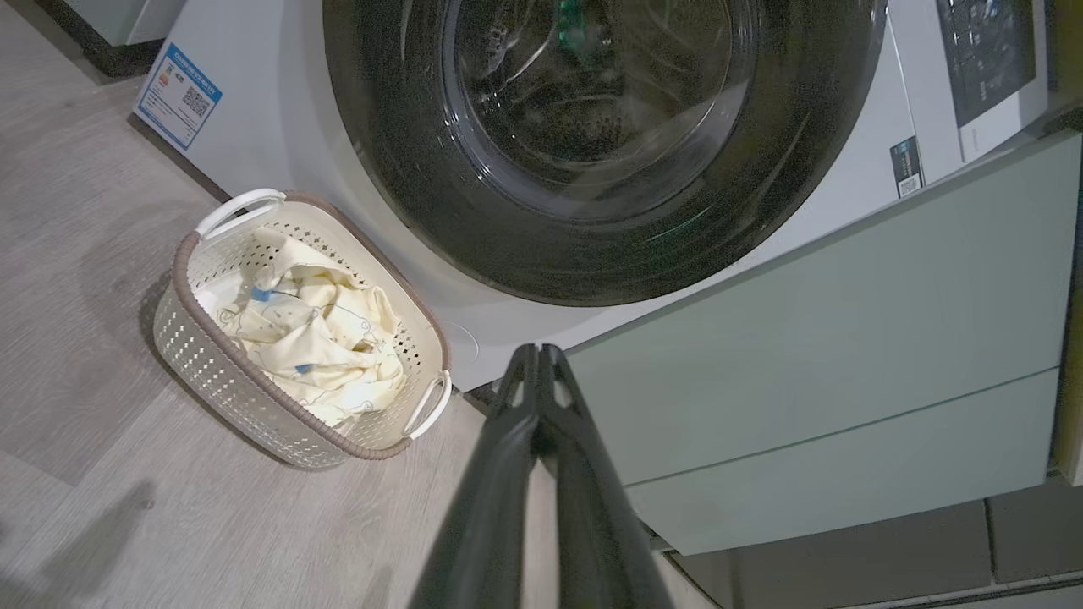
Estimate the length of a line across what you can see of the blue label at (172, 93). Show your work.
Real span ≈ 7.6 cm
Edge pixels: (149, 74), (207, 121)
Apparent span = √((207 - 149)² + (121 - 74)²) = 75 px
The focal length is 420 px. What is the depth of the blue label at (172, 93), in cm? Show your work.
Distance = focal length · real span / apparent span = 420 · 7.6 / 75 = 42.6 cm
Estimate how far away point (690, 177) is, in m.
0.42
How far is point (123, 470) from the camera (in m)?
0.35
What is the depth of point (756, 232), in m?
0.42
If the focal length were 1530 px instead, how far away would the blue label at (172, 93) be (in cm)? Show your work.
Distance = focal length · real span / apparent span = 1530 · 7.6 / 75 = 155.0 cm
